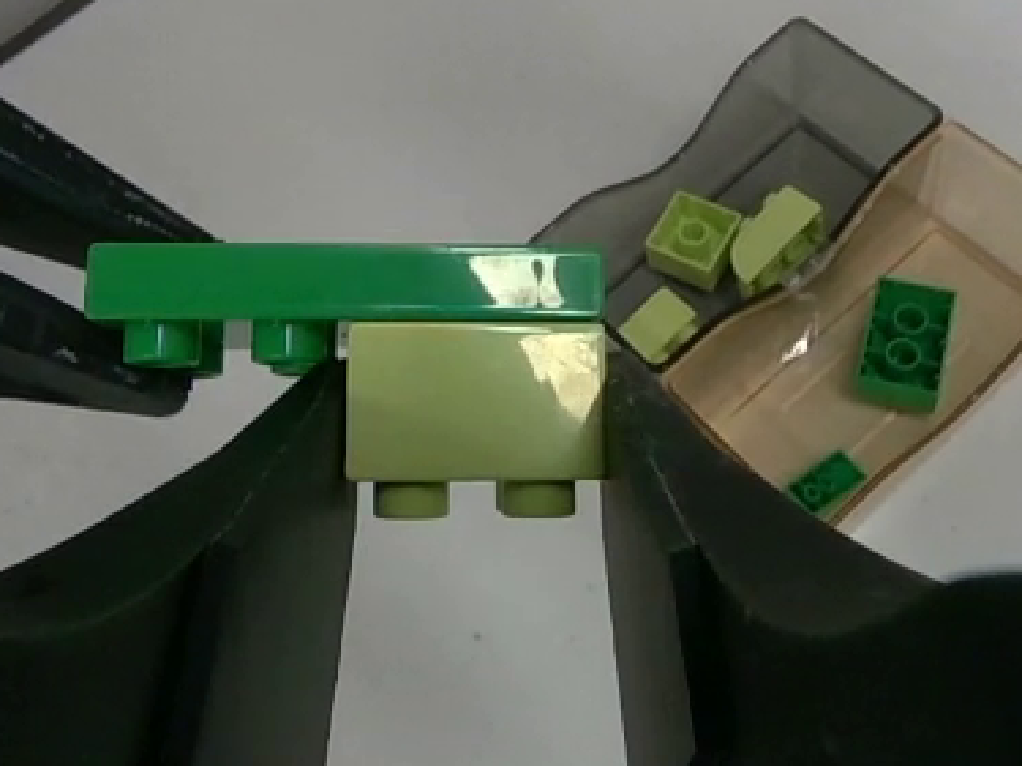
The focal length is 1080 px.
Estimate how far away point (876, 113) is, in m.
0.456
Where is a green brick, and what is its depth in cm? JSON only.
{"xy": [906, 347], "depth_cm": 42.5}
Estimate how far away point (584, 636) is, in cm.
42.0
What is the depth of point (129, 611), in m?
0.064
